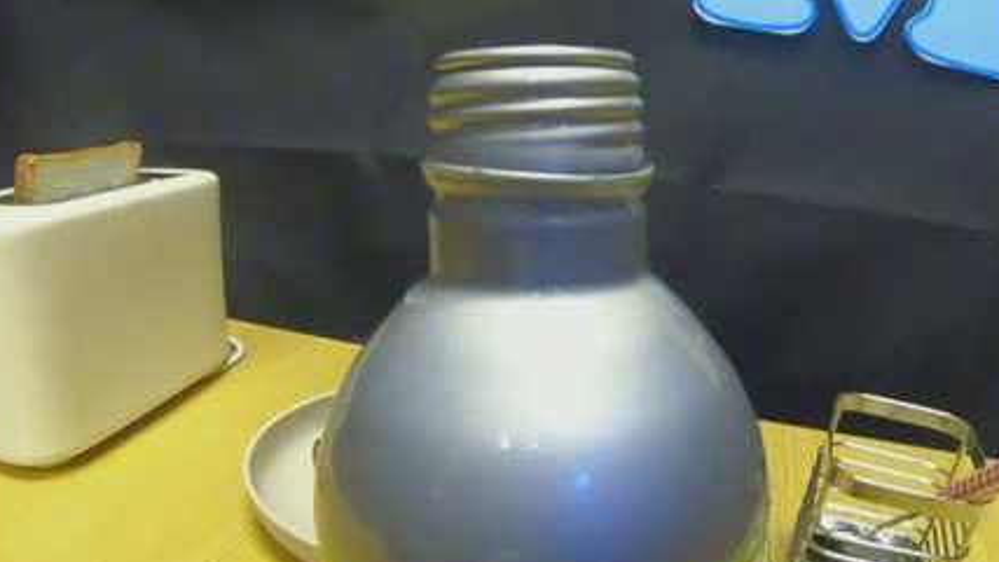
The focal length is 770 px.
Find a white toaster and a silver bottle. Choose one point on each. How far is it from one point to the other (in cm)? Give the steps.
White toaster: at (64, 291), depth ~ 36.5 cm
Silver bottle: at (543, 462), depth ~ 8.0 cm
Offset in the image plane ~ 28.6 cm
Depth offset = 36.5 - 8.0 = 28.5 cm
Straight-line distance = sqrt(offset in the image plane**2 + depth offset**2) = sqrt(28.6**2 + 28.5**2) = 40.4 cm
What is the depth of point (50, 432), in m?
0.369
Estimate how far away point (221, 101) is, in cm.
68.5
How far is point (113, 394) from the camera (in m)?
0.420
